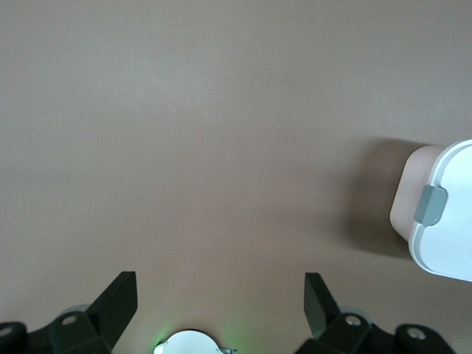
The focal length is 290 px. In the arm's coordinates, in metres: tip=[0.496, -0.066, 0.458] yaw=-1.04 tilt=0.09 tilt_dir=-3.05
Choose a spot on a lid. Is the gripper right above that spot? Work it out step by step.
Lid: pixel (441, 232)
Going straight down, the gripper lands at: (241, 175)
Error right in the image ≈ 0.310 m
Error up in the image ≈ -0.071 m
Image right, in the arm's axes = (cos(yaw), sin(yaw)) = (cos(-1.04), sin(-1.04)) = (0.506, -0.862)
Image up, in the arm's axes = (-sin(yaw), cos(yaw)) = (0.862, 0.506)
Move = error right × image right + error up × image up = 0.310 × (0.506, -0.862) + (-0.071) × (0.862, 0.506) = (0.096, -0.303) m
Target = tip + move = (0.496, -0.066) + (0.096, -0.303) = (0.592, -0.369) m
Length of the move = √(0.096² + (-0.303)²) = 0.318 m
Lined up (within 0.02 m)? 0.318 ≥ 0.02, so no
